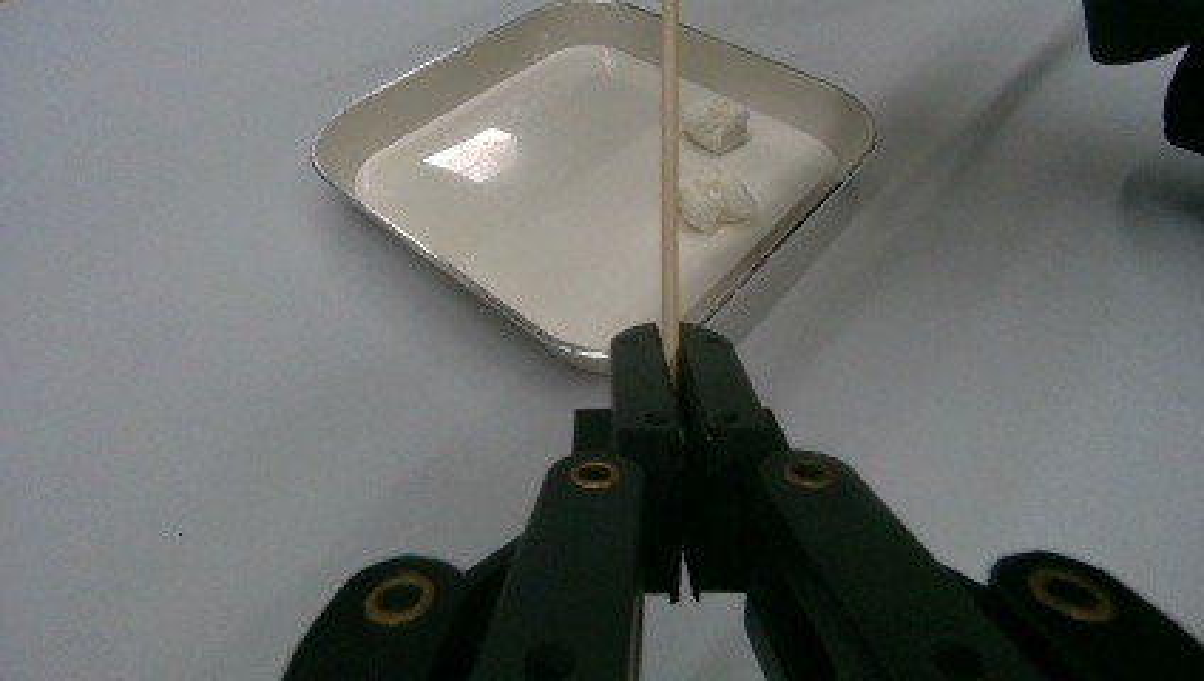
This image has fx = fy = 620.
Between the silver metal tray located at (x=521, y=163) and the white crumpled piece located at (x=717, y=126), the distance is 7.1 centimetres.
